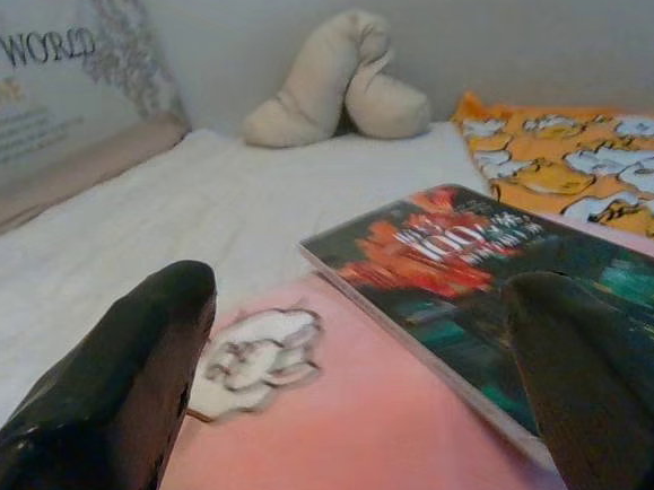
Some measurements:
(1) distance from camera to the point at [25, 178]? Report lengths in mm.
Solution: 852
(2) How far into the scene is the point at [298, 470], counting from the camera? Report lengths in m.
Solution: 0.183
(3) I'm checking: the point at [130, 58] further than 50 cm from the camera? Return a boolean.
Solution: True
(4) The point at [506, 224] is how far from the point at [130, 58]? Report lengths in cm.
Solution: 116.4
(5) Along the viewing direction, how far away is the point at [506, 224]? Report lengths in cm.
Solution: 29.8
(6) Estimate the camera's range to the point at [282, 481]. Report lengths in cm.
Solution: 18.1
